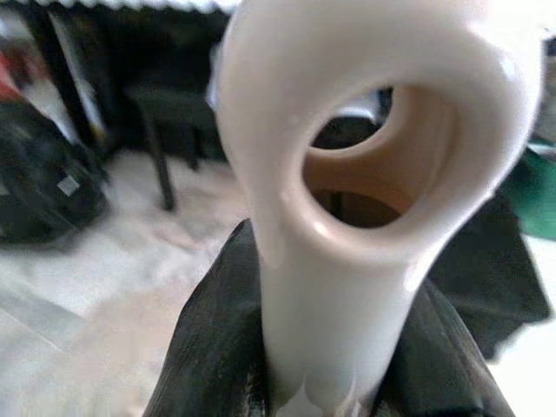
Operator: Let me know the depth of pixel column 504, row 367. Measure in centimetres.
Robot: 84.5 cm
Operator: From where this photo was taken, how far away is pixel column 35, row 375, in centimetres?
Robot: 79.1 cm
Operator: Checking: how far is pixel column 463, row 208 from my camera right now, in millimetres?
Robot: 61 mm
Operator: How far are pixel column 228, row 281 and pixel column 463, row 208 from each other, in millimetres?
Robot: 45 mm
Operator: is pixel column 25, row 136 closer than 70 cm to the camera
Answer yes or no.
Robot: no
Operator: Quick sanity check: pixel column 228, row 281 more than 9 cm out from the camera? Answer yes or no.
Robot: no
